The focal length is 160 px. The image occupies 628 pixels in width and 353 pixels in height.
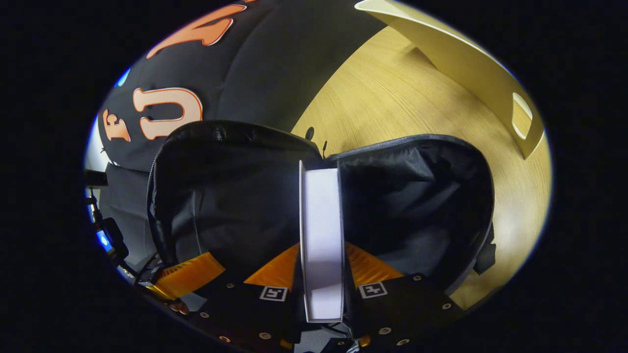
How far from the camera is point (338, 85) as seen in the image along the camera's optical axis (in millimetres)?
375

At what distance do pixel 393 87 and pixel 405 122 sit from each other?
10.1 centimetres

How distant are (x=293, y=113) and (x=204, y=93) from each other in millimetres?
338

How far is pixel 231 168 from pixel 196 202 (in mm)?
64

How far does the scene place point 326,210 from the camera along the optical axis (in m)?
0.12

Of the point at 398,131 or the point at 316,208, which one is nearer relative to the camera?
the point at 316,208

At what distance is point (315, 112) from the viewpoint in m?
0.48

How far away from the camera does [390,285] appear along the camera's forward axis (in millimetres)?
62

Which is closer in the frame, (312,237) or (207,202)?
(312,237)

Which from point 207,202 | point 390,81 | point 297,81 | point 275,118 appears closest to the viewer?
point 207,202

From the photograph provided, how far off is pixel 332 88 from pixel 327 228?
479mm

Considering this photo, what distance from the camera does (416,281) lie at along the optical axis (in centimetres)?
5.8

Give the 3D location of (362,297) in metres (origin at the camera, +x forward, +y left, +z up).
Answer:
(0.056, -0.023, -0.055)

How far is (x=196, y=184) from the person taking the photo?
154 millimetres

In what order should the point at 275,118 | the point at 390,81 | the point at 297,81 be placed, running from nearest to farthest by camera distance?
the point at 390,81 < the point at 297,81 < the point at 275,118

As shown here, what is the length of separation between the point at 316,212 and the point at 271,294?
0.08 metres

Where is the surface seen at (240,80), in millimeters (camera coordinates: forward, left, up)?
(342, 212, 379)

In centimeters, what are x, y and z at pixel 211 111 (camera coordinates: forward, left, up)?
(39.7, 33.1, 30.3)

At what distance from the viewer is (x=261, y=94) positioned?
1.377ft

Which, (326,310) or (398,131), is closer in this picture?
(326,310)

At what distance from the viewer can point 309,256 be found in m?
0.11

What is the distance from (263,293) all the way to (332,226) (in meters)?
0.07

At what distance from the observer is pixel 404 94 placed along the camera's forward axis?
0.22 m
